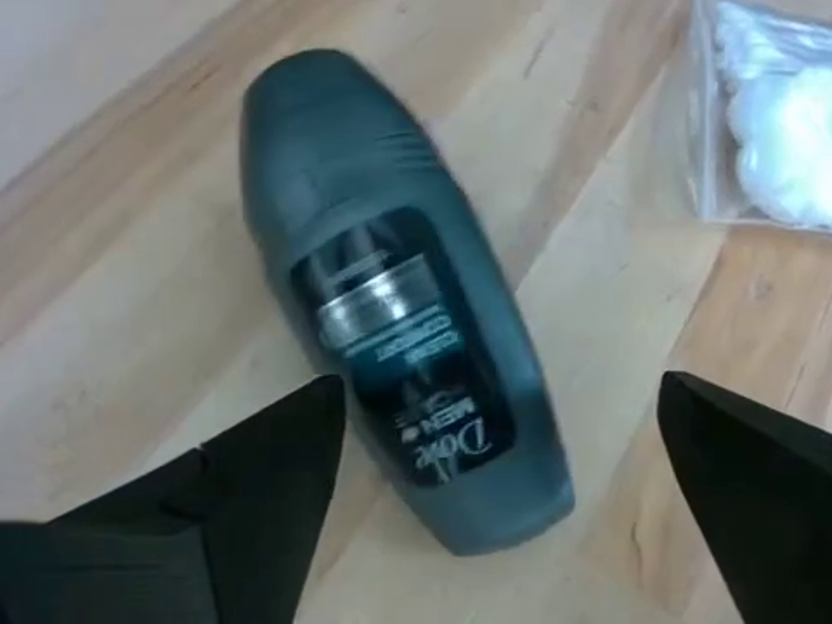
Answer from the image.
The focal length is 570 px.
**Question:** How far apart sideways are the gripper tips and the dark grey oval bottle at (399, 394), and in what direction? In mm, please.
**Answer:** Left 21 mm

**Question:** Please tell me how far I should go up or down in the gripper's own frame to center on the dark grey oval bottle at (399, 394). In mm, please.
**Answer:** Up 6 mm

